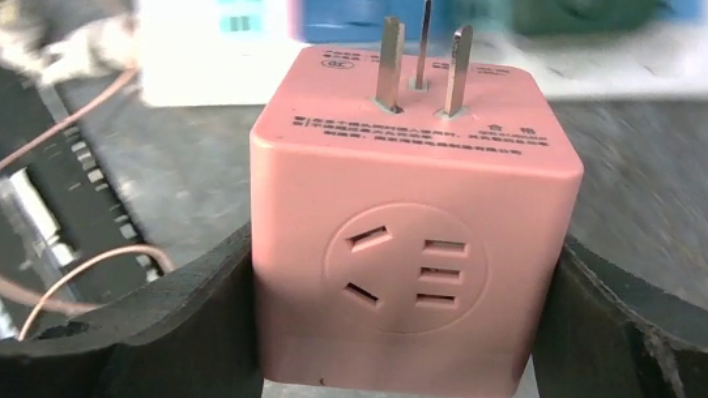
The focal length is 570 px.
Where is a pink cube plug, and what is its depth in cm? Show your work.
Pixel: (416, 225)
Endpoints: (251, 194), (570, 221)
Apparent span = √((570 - 251)² + (221 - 194)²) = 320 px
Actual span ≈ 5.9 cm
Distance = focal length × actual span / apparent span = 570 × 5.9 / 320 = 10.5 cm
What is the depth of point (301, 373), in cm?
12.2
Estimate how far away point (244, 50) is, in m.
0.299
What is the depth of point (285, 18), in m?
0.293
